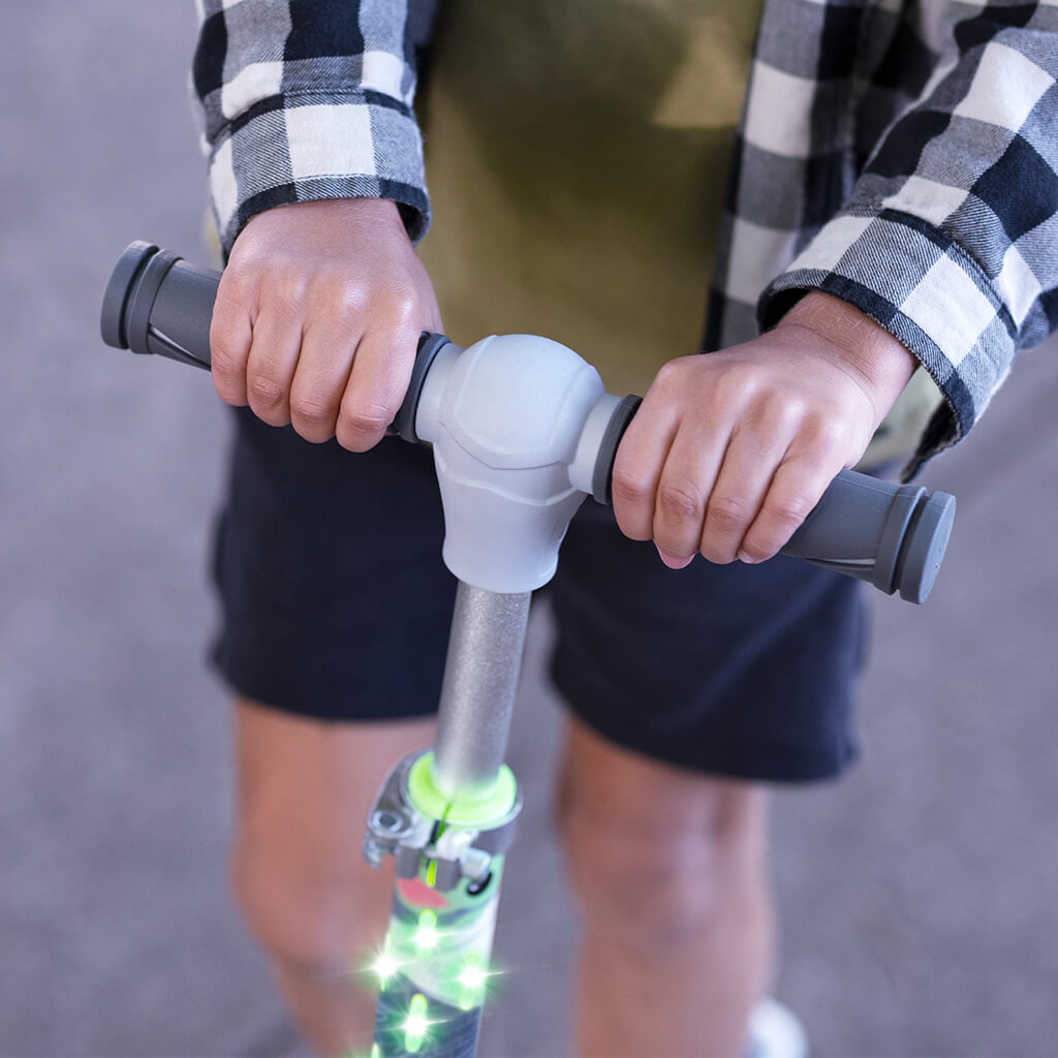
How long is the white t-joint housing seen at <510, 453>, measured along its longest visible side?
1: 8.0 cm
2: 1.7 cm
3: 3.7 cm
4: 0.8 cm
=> 1
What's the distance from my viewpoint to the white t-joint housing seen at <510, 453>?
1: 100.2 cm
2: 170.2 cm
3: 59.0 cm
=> 3
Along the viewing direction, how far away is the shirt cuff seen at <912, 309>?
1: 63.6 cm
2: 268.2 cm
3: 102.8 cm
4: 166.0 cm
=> 1
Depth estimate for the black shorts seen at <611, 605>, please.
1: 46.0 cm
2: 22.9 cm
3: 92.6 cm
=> 3
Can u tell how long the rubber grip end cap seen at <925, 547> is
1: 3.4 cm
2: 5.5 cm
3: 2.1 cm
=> 1
